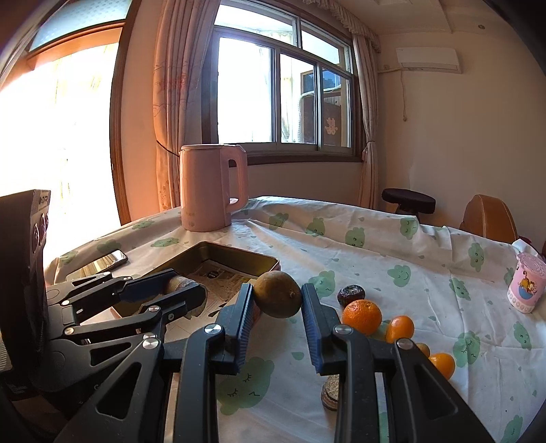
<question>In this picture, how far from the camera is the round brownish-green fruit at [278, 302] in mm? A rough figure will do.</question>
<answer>106 millimetres</answer>
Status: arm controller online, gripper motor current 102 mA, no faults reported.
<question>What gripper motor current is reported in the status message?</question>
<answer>The reported gripper motor current is 102 mA.</answer>
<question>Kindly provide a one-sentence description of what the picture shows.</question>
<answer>A black gripper holds a round brown object above a table covered with a leaf-patterned cloth, on which there are orange fruits, a brown tray and a pink pitcher, in a room with large windows.</answer>
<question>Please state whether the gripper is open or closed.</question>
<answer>Closed around an object</answer>
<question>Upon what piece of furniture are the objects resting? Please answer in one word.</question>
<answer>Table</answer>
